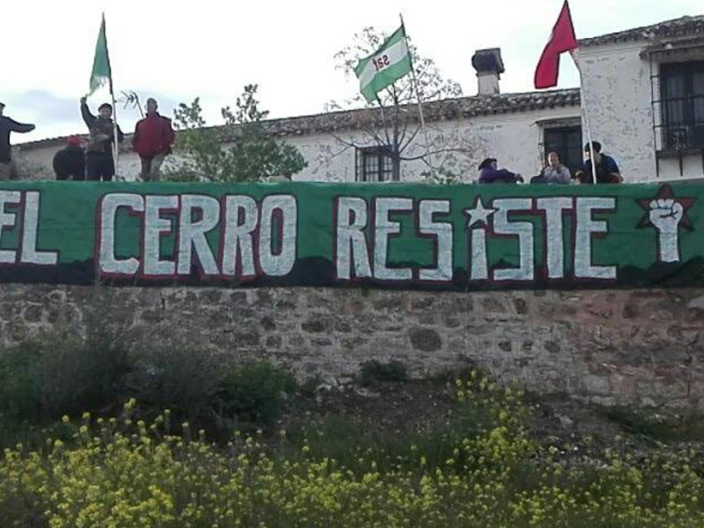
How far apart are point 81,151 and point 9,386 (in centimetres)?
449

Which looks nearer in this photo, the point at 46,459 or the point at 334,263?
the point at 46,459

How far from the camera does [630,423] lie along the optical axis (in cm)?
1129

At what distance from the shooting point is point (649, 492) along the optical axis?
899 cm

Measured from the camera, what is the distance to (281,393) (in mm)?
10928

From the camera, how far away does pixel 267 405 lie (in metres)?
10.5

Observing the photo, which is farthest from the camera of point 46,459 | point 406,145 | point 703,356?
point 406,145

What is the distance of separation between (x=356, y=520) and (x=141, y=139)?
729 centimetres

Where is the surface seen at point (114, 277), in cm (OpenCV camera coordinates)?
(-250, 14, 1206)

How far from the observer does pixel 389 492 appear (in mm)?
7879

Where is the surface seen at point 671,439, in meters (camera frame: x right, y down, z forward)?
(2.99, 1.64, 11.05)

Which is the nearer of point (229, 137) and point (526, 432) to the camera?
point (526, 432)

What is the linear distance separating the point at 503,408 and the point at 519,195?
248 cm

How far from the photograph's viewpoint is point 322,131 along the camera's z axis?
2244cm

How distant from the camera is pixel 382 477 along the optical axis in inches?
362

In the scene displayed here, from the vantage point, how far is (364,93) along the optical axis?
1451 cm

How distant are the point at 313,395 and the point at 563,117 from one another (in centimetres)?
1183

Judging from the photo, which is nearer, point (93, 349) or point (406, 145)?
point (93, 349)

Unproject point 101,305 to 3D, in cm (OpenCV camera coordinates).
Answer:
(-255, 42, 1166)

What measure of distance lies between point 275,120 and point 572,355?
1270 cm

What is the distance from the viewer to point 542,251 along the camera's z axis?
12.1m

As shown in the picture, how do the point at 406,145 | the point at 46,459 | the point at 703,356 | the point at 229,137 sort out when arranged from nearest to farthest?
the point at 46,459 < the point at 703,356 < the point at 229,137 < the point at 406,145

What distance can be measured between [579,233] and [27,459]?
6.06 metres
